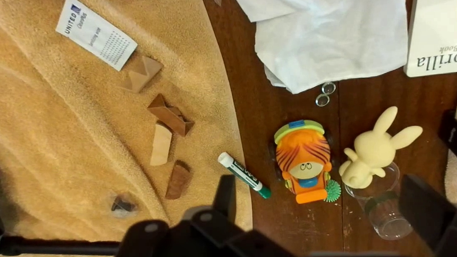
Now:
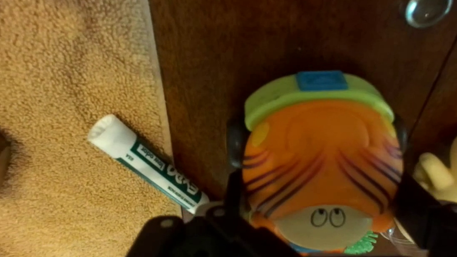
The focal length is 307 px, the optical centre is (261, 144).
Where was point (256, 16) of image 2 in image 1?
[269, 112]
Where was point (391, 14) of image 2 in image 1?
[313, 103]
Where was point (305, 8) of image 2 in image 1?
[284, 107]
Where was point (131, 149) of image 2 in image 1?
[232, 163]
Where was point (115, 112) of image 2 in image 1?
[226, 151]
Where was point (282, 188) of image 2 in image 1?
[285, 163]
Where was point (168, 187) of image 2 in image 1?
[245, 177]
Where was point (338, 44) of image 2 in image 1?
[298, 115]
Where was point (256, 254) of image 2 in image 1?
on the gripper
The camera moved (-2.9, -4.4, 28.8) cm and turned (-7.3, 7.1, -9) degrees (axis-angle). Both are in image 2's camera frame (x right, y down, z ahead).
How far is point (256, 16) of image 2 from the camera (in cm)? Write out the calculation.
Match in image 1: (269, 112)
Lens distortion: small
With the camera's turn undone = (269, 112) rotated by (7.3, -7.1, 9) degrees = (239, 70)
Shift in y = 70 - 16 = 54 px
Pixels from centre = 70 - 144 = -74 px
Depth = (focal length * move down - pixels from centre * move ahead) / shift = (307 * (-4.4) - (-74) * 28.8) / 54 = (-1350.8 - (-2131.2)) / 54 = 780.4 / 54 = 14.5 cm
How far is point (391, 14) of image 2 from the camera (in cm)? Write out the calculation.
Match in image 1: (313, 103)
Lens distortion: small
With the camera's turn undone = (313, 103) rotated by (7.3, -7.1, 9) degrees = (284, 69)
Shift in x = 284 - 391 = -107 px
Pixels from centre = 284 - 261 = 23 px
Depth = (focal length * move right - pixels from centre * move ahead) / shift = (307 * (-2.9) - 23 * 28.8) / (-107) = (-890.3 - 662.4) / (-107) = -1552.7 / (-107) = 14.5 cm
